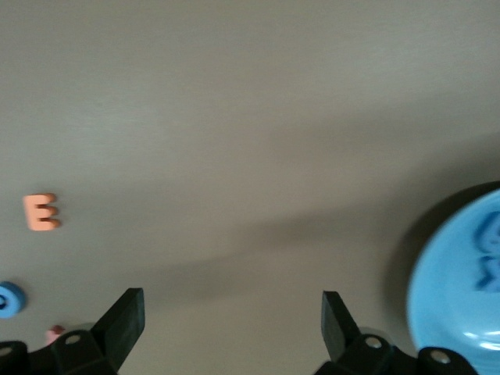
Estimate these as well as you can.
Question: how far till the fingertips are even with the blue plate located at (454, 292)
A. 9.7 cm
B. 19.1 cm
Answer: A

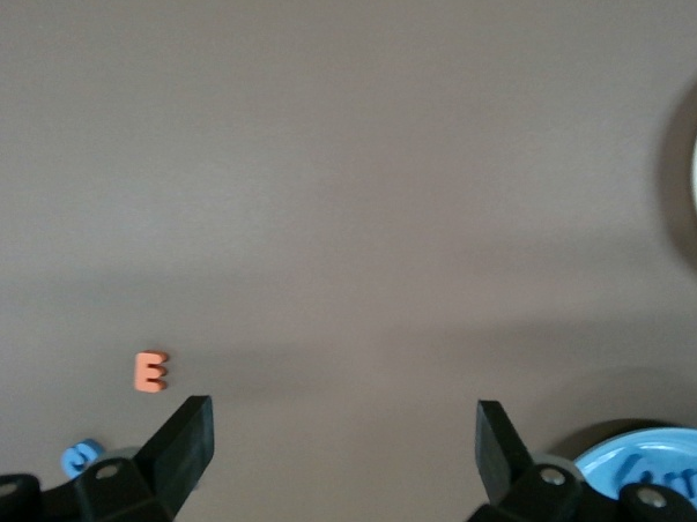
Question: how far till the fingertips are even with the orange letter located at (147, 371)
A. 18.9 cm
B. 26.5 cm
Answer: A

